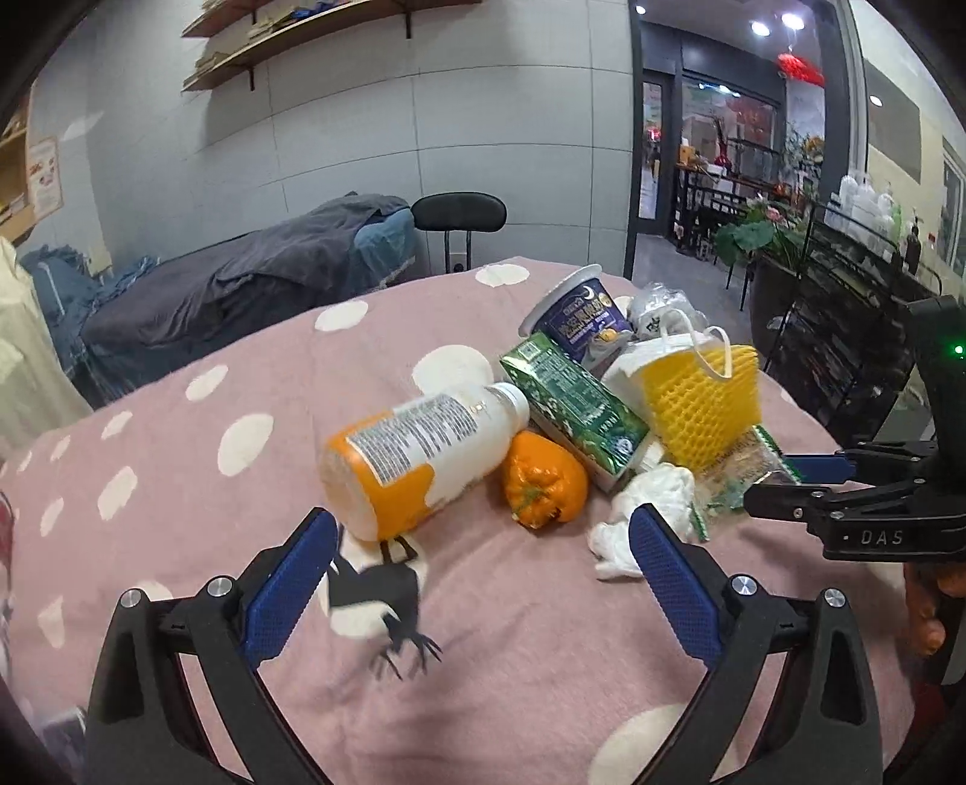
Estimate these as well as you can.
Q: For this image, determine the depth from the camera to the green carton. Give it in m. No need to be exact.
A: 0.24 m.
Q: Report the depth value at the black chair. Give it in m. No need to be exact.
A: 1.07 m.
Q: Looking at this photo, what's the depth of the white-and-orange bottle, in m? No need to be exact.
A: 0.17 m.
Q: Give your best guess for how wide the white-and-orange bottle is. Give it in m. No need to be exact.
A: 0.06 m.
